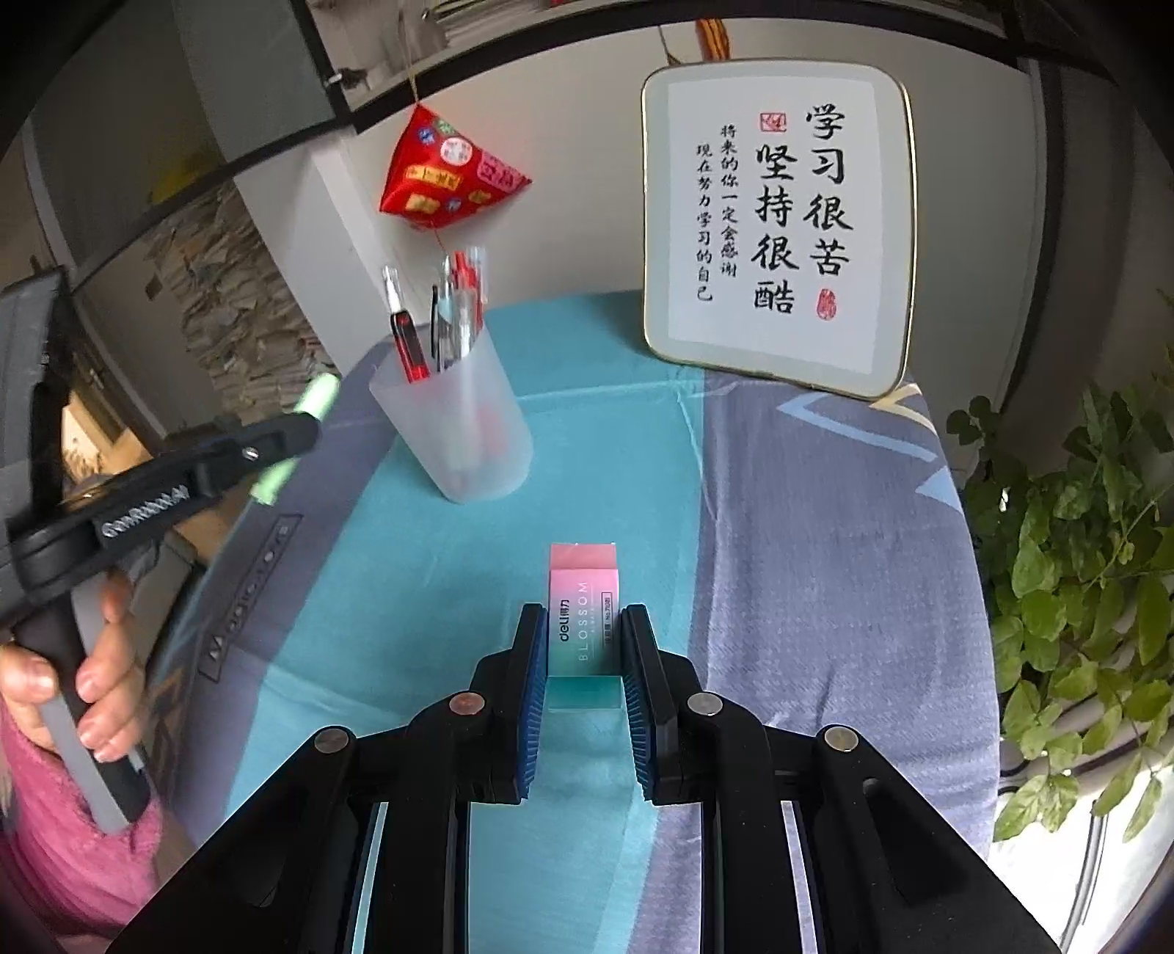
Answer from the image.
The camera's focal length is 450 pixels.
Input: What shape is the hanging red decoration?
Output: It is roughly triangular, like a small pyramid-shaped pouch.
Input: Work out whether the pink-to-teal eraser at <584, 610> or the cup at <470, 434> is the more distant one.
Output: The cup.
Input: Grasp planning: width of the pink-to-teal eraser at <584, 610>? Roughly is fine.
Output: 2 centimeters.
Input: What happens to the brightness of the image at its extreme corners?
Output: The corners fade to dark, as if shaded by the edge of a wide-angle lens.
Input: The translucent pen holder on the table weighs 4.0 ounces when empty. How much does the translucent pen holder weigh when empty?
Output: It weighs 4.0 ounces when empty.
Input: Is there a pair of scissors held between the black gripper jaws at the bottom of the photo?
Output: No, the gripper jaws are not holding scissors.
